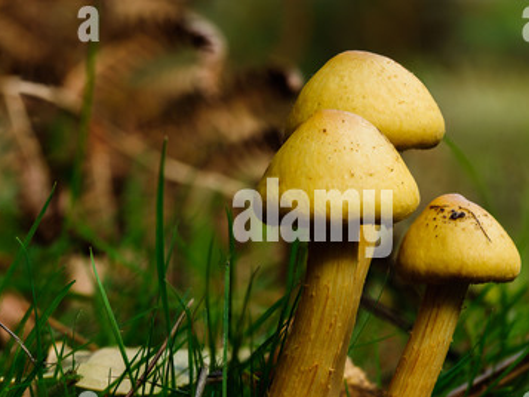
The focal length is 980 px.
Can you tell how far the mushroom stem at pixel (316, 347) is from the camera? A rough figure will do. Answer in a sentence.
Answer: The mushroom stem at pixel (316, 347) lies at roughly 25 cm from the camera.
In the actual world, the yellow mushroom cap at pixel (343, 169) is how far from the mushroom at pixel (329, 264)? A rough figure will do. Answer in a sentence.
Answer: The 3D distance between the yellow mushroom cap at pixel (343, 169) and the mushroom at pixel (329, 264) comes to 3 cm.
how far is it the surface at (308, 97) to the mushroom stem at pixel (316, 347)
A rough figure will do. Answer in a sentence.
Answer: A straight line from the surface at (308, 97) to the mushroom stem at pixel (316, 347) would be 7 cm long.
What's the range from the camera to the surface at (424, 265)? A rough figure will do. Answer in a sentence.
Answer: In camera coordinates, the surface at (424, 265) has a depth of 25 cm.
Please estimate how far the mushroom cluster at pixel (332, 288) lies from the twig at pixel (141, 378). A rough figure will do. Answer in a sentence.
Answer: The estimated distance from the twig at pixel (141, 378) to the mushroom cluster at pixel (332, 288) is 5 cm.
